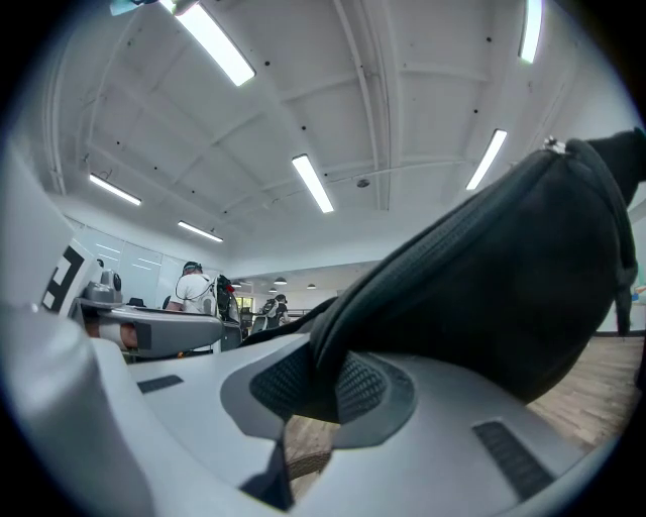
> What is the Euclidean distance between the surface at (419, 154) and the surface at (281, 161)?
roughly 254.0 cm
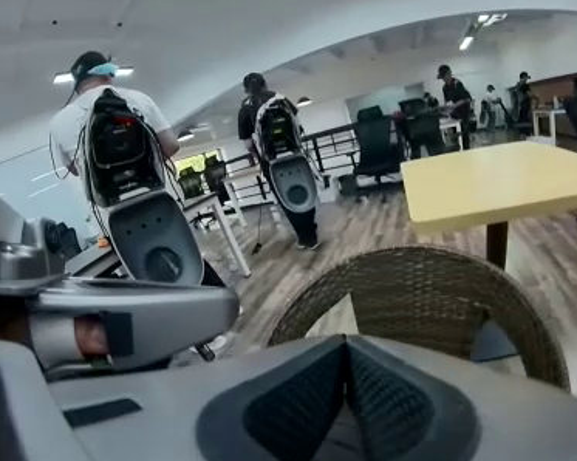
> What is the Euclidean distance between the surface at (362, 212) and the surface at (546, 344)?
roughly 241.8 cm
